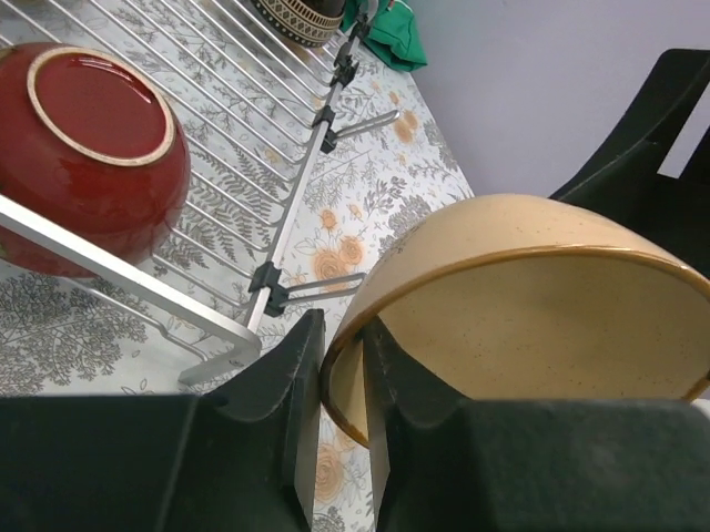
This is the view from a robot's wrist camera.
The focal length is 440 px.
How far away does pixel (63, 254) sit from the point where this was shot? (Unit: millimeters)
Approx. 175 mm

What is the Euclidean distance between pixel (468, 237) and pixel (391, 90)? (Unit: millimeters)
Approx. 559 mm

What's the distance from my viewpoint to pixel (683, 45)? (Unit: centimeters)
Approx. 51.8 cm

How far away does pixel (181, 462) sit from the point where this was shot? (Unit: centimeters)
Approx. 3.1 cm

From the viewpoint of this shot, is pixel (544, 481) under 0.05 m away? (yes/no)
Yes

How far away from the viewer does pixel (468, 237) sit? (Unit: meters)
Approx. 0.107 m

